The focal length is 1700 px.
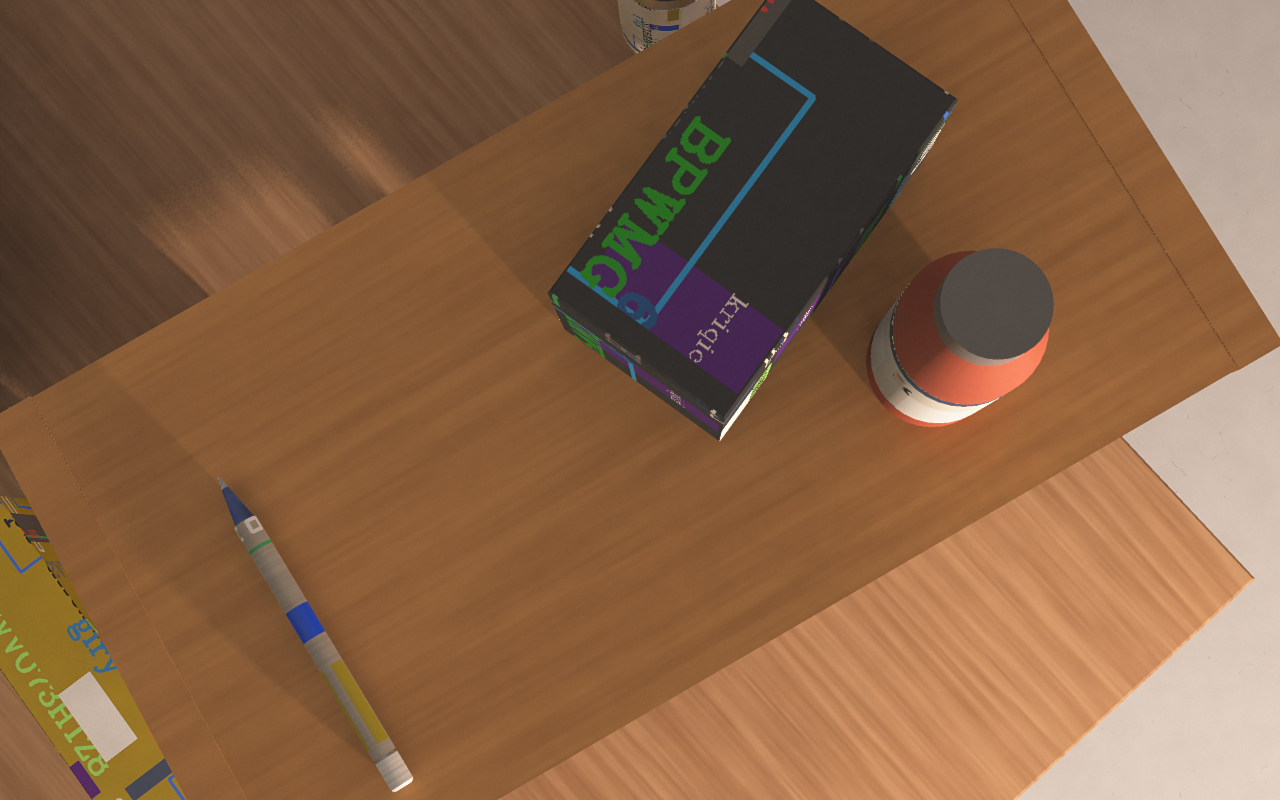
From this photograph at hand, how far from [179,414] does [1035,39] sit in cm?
31.9

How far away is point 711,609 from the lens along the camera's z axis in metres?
0.566

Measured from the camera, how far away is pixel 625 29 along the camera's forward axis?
3.788ft

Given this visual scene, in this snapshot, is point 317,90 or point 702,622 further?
point 317,90

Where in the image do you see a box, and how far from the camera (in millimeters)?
(750, 209), 504 millimeters

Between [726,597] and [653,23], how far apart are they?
0.614m

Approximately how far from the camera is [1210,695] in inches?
71.74

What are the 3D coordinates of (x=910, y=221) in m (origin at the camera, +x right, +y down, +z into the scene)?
(0.092, -0.061, 0.578)

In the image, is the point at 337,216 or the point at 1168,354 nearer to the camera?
the point at 1168,354

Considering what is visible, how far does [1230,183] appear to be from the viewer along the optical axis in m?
1.881

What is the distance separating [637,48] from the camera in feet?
3.829

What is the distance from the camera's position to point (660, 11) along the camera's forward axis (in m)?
1.070

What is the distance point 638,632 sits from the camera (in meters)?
0.566

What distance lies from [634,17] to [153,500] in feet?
2.037

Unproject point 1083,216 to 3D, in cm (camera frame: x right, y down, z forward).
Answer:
(15.0, -6.2, 57.7)

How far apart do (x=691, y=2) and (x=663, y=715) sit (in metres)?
0.466

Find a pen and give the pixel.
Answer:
[317, 643]

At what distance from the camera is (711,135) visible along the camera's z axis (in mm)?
507

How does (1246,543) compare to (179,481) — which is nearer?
(179,481)
